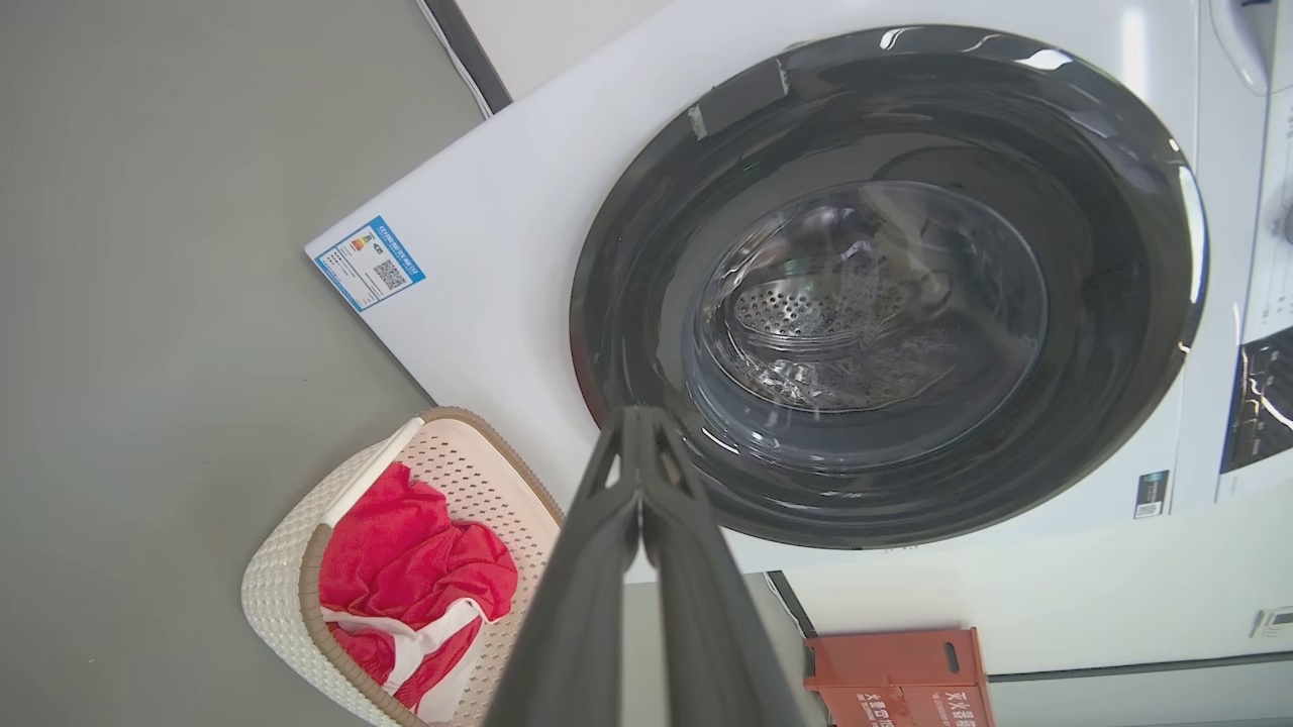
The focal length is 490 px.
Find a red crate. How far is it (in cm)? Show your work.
Location: (894, 670)
Opposite edges: (805, 677), (986, 677)
Apparent span = 986 - 805 = 181 px
True span ≈ 44.9 cm
Depth = focal length * true span / apparent span = 490 * 44.9 / 181 = 121.6 cm
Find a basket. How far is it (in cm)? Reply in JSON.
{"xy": [294, 565], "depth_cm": 32.7}
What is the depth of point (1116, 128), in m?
0.27
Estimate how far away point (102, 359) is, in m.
0.34
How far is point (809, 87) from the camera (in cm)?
29.5
